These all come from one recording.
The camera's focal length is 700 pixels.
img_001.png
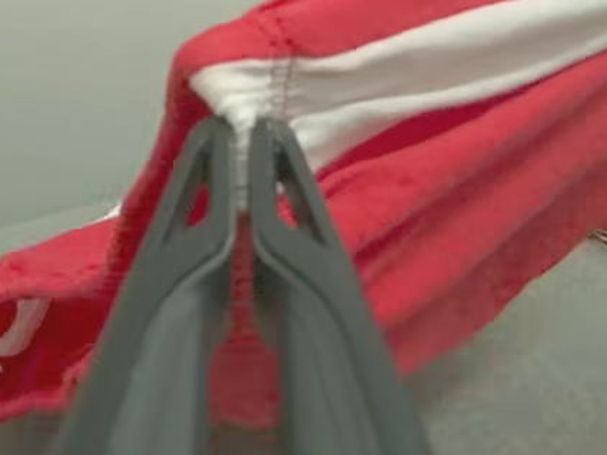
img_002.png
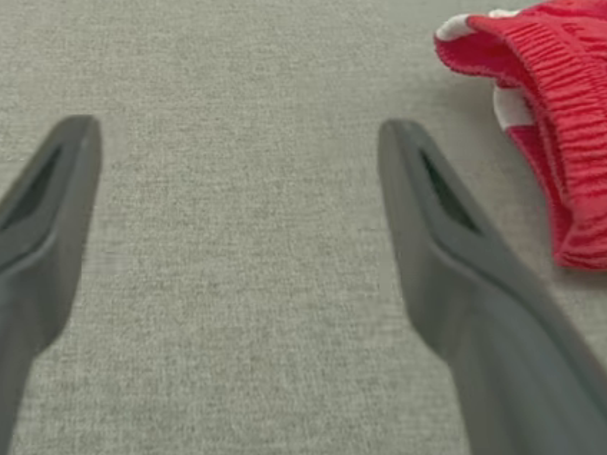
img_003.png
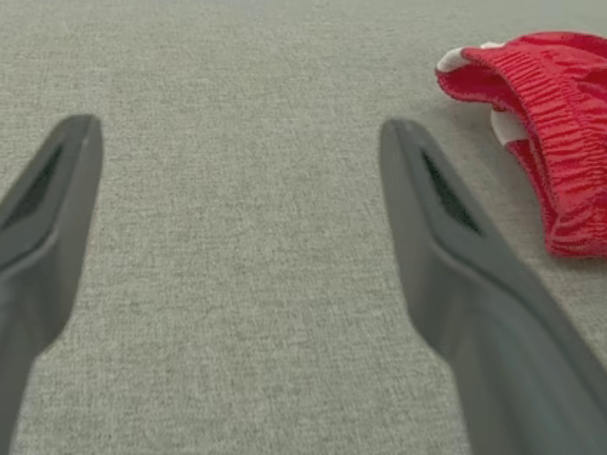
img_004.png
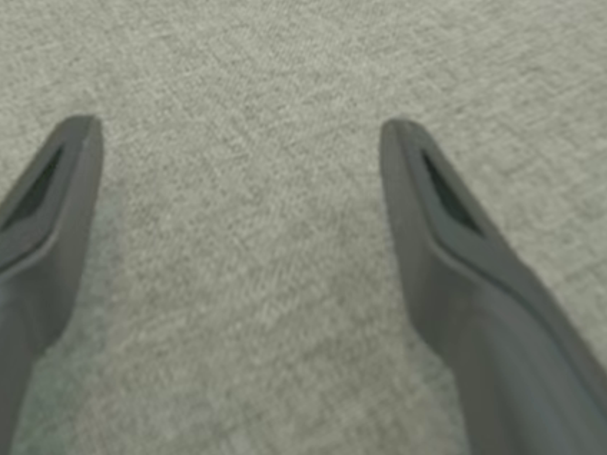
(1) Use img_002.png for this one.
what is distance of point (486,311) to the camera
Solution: Somewhere near 8.5 cm.
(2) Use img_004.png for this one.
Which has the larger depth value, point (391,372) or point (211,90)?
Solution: Point (211,90) is farther.
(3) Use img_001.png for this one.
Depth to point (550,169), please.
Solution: 18.7 cm or so.
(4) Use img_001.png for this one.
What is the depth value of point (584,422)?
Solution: About 34.2 cm from the camera.
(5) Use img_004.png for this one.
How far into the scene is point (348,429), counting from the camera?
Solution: It's about 9.0 cm away.
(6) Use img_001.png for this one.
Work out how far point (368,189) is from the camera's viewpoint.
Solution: About 13.9 cm from the camera.
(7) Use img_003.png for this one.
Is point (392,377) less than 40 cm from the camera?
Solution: yes
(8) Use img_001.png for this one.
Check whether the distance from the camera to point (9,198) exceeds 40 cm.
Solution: yes
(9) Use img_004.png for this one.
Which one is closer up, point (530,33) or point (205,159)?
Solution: The nearer one is point (205,159).
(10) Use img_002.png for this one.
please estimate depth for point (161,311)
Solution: I'd say 21.3 cm.
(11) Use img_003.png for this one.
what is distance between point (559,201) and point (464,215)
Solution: roughly 17.7 cm
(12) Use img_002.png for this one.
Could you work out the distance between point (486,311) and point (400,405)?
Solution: Looks like 12.4 cm.
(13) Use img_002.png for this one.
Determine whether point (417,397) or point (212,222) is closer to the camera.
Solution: That would be point (417,397).
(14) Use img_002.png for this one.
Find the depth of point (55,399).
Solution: It's 19.1 cm away.
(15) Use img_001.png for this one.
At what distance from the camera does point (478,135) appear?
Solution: It's 15.4 cm away.
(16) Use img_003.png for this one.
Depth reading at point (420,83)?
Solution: It's roughly 36.1 cm from the lens.
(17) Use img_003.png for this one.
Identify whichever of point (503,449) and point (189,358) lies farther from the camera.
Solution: Point (189,358), by depth.
